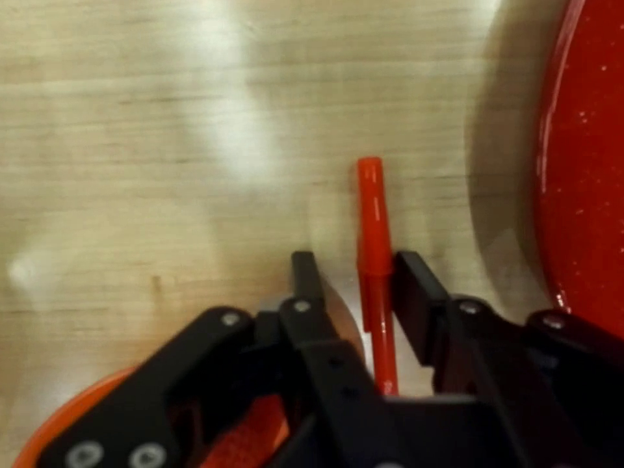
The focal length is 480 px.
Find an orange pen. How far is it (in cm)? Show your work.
Location: (374, 227)
Edge pixels: (358, 277), (390, 275)
Size in pixels = √((390 - 358)² + (277 - 275)²) = 32 px
True size ≈ 1.1 cm
Distance from the camera = focal length × true size / size in pixels = 480 × 1.1 / 32 = 16.5 cm
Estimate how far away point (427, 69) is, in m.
0.15
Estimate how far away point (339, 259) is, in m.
0.17
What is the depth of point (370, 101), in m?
0.15
